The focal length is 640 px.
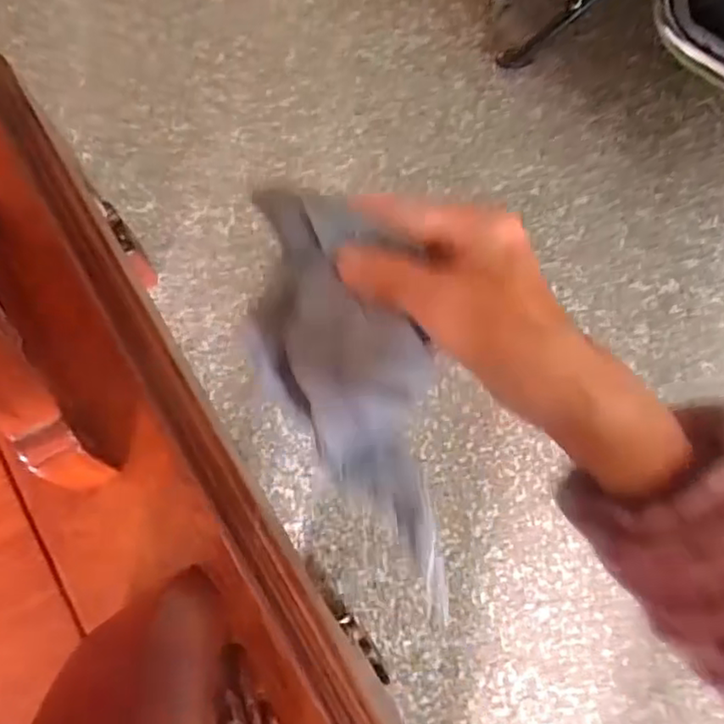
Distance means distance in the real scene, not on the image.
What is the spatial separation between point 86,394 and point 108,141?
22.59 inches

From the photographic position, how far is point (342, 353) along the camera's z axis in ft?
0.971

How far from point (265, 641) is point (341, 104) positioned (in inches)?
26.42

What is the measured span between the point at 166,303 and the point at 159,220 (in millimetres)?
105

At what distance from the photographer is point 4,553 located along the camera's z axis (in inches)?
12.34

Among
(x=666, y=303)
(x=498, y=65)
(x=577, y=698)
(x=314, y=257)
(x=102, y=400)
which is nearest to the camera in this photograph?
(x=314, y=257)

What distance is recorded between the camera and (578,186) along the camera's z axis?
76.3 centimetres

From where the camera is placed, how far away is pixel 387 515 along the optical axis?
679 mm

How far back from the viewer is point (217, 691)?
24.0 cm

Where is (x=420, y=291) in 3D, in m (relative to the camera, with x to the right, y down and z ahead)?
(0.025, -0.030, 0.273)

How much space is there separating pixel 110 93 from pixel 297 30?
9.84 inches

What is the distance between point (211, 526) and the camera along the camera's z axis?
31.7 cm

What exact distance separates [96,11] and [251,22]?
20.6cm

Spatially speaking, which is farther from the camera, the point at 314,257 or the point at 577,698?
the point at 577,698

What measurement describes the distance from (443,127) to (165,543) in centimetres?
63.8

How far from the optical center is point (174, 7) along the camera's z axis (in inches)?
32.44

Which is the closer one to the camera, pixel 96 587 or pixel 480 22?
pixel 96 587

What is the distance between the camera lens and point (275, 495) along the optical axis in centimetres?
69.5

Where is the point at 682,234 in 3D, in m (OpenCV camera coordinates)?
(0.378, -0.150, 0.749)

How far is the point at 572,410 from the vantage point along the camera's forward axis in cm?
25.7

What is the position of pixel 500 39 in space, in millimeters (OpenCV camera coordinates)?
(176, -410, 808)

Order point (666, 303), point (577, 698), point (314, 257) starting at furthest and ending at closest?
1. point (666, 303)
2. point (577, 698)
3. point (314, 257)

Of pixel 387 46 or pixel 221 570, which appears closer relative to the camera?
pixel 221 570
